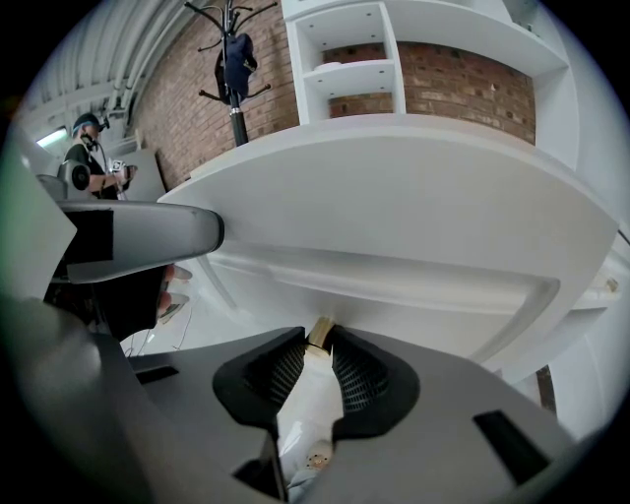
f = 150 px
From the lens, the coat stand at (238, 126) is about 40.6 cm away.
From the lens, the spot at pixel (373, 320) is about 8.1 cm away.
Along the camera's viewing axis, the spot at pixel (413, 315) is 6.7 cm out.
